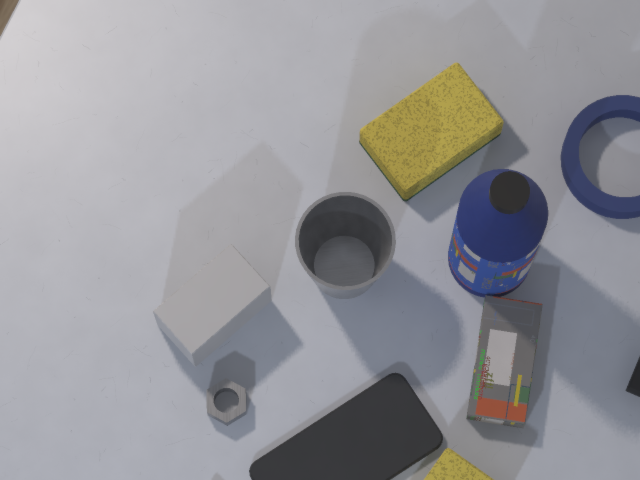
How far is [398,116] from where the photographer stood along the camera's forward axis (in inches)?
78.48

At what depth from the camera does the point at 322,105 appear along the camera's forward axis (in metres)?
2.032

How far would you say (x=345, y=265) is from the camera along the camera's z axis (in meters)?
1.996

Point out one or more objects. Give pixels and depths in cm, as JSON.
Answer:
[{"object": "box", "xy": [504, 361], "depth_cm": 195.9}, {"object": "cup", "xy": [345, 243], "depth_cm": 200.1}]

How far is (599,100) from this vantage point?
6.589ft

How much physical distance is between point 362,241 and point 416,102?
0.124 meters

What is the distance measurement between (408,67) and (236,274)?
24.7 cm

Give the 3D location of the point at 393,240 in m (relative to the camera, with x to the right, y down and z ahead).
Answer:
(0.059, 0.000, 1.910)

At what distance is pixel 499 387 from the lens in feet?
6.410

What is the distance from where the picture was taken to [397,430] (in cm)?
196.0

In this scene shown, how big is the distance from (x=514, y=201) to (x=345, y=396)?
0.276m

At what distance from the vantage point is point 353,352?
1.983 m

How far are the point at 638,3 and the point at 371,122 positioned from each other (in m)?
0.260

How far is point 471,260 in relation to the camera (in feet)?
6.208

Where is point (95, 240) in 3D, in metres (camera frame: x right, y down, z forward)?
(-0.188, 0.000, 2.005)
